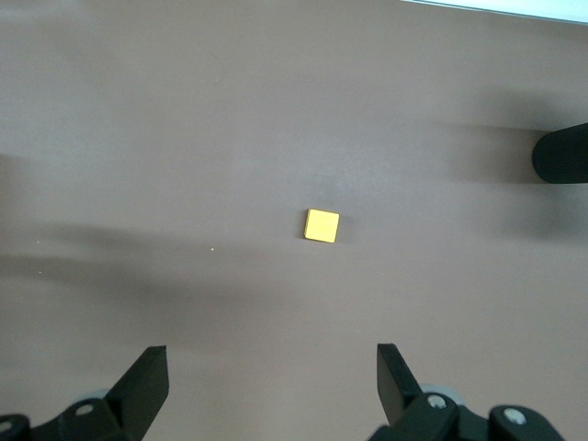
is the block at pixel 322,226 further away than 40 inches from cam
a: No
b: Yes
a
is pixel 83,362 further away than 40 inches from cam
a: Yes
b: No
b
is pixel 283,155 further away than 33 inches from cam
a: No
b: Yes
a
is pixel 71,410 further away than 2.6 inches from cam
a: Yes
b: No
a
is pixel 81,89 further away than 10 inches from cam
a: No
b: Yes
b
